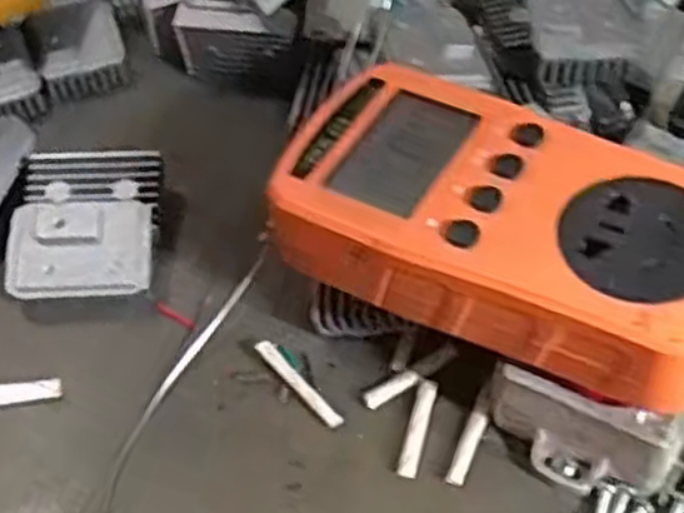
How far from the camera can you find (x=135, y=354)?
12.06 inches

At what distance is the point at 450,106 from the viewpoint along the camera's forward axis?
0.277 meters

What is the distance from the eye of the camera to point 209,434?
11.33 inches

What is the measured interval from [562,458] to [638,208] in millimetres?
76

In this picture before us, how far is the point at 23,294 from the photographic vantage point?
307mm

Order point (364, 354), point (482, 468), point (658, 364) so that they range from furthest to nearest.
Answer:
point (364, 354)
point (482, 468)
point (658, 364)

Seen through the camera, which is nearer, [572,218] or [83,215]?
[572,218]

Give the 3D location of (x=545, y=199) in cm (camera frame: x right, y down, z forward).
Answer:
(5.4, -1.5, 25.0)

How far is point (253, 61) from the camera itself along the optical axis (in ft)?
1.214

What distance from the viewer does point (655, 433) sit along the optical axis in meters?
0.247

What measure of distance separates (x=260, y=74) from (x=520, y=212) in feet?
0.515

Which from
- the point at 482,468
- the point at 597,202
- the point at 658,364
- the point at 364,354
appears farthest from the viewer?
the point at 364,354

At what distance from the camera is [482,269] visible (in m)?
0.241

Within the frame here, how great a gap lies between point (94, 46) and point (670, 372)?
0.269 meters

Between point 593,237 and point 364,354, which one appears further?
point 364,354

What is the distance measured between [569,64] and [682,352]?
11.5 centimetres

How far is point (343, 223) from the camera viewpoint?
0.254 m

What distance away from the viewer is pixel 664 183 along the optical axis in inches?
9.92

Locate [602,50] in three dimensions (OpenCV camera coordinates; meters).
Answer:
(0.084, -0.066, 0.302)

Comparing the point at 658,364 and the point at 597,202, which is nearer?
the point at 658,364

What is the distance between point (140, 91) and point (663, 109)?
20.3cm

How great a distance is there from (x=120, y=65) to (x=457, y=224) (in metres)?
0.198

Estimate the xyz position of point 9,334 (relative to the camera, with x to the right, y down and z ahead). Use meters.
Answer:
(-0.109, 0.026, 0.311)
